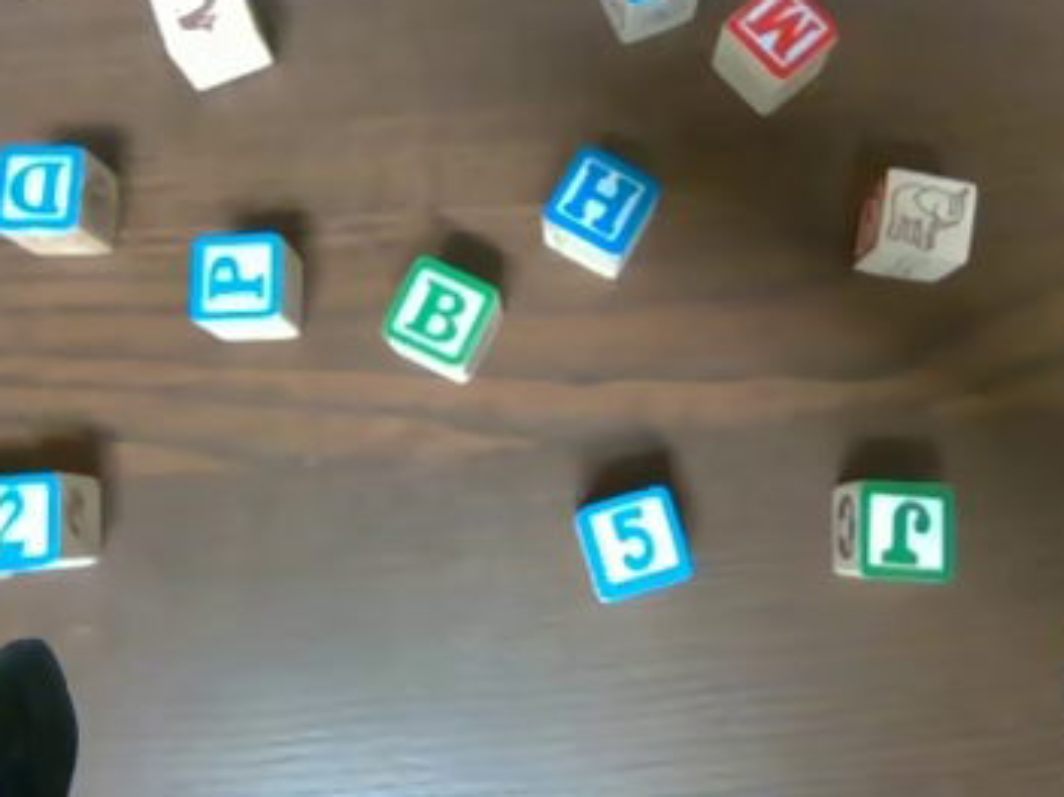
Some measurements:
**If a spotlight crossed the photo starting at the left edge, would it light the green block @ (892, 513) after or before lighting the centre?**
after

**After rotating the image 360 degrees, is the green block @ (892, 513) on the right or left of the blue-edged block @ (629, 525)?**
right

